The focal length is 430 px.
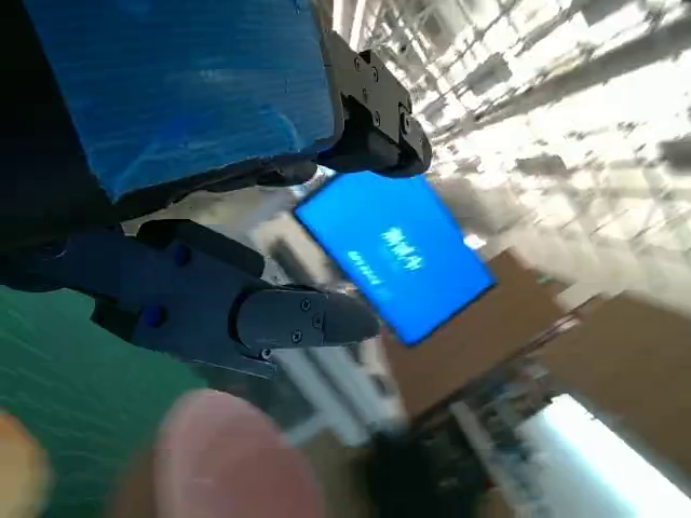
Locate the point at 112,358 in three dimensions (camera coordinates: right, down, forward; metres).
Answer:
(-0.223, 0.094, 0.406)

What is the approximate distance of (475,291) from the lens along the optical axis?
128.6 centimetres

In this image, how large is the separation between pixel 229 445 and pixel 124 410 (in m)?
0.100

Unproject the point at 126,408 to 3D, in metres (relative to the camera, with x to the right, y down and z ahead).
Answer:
(-0.197, 0.133, 0.381)

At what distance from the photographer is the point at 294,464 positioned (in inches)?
15.91

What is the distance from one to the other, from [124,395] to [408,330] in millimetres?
986

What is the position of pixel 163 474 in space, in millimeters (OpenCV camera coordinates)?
(-109, 128, 252)

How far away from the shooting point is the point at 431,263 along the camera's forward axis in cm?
125.0

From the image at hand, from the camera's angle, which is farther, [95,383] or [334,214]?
[334,214]

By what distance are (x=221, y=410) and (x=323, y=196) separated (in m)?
0.859

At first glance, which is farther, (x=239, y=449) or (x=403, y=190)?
(x=403, y=190)

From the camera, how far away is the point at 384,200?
3.864 ft

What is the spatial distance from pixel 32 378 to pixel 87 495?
95 mm

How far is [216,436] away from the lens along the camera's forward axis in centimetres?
35.3

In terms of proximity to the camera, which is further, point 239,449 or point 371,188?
point 371,188

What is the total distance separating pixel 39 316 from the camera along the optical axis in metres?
0.354

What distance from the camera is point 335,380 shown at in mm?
1131

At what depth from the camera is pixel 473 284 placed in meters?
1.281

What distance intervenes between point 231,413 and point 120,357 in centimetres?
14.4

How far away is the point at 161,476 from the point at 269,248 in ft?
3.483

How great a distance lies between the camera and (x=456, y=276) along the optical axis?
127.0cm
